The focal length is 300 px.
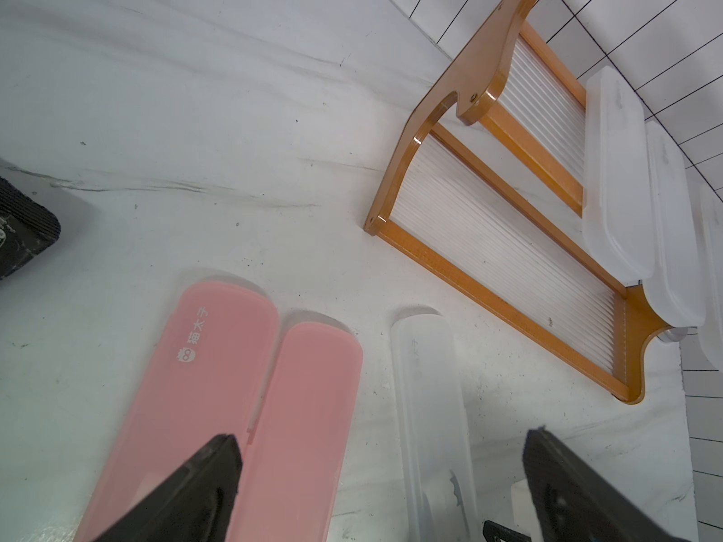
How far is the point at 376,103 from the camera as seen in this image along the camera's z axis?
38.4 centimetres

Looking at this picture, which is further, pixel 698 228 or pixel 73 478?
pixel 698 228

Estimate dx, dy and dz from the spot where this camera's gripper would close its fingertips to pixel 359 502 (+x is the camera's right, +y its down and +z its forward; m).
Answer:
(-0.005, 0.140, 0.172)

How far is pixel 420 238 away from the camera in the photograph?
36.2 centimetres

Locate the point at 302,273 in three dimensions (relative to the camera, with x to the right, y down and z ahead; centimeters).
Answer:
(-5.5, 0.2, 29.2)

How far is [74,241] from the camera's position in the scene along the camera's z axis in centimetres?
22.1

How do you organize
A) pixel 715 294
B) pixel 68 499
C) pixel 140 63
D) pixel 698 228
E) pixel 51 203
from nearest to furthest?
pixel 68 499, pixel 51 203, pixel 140 63, pixel 715 294, pixel 698 228

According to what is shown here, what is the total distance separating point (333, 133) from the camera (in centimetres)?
34.4

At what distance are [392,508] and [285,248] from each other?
24.6 cm

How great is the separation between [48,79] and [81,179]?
76 mm

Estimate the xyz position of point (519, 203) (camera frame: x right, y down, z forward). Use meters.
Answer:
(0.241, -0.097, 0.456)

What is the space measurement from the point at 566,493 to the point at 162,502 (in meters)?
0.093

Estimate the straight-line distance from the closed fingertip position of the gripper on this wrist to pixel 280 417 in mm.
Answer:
181

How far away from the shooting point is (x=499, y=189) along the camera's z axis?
1.455 feet

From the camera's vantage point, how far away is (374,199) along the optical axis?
1.127 feet

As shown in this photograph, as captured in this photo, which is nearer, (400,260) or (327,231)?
(327,231)

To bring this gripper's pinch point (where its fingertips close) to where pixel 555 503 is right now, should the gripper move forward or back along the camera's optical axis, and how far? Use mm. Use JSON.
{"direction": "back", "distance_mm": 20}

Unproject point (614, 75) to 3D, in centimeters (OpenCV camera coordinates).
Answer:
(25.9, -18.8, 30.3)

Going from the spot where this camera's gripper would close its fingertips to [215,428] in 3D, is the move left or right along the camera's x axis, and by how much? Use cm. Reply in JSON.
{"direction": "left", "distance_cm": 11.3}

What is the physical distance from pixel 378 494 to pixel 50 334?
27.6 centimetres

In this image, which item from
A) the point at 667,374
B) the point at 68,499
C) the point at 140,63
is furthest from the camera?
the point at 667,374

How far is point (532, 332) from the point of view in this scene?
15.45 inches

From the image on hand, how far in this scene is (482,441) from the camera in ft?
1.122

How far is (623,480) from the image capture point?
1.469 ft

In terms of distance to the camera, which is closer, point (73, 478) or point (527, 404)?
point (73, 478)

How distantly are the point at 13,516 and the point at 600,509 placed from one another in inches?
11.35

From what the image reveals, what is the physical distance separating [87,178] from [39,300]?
8.7 centimetres
